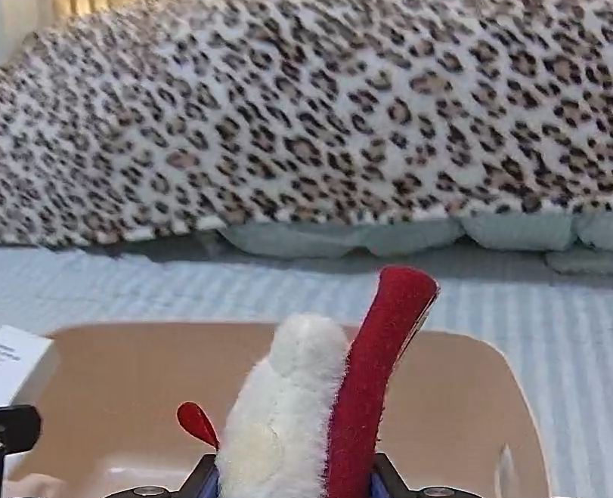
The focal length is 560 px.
Depth reading at the spot at pixel (215, 307)?
about 0.588 m
Estimate the true distance between the spot at pixel (524, 238) and the spot at pixel (228, 178).
about 0.362 m
between the spot at pixel (228, 178) and the spot at pixel (548, 175) which is further from camera
the spot at pixel (228, 178)
What's the depth of the spot at pixel (524, 238) in this frame?
about 0.659 m
is the spot at pixel (74, 461) closer than 0.1 m to the camera
(Y/N)
N
Give me the depth of the spot at pixel (245, 456).
about 0.113 m
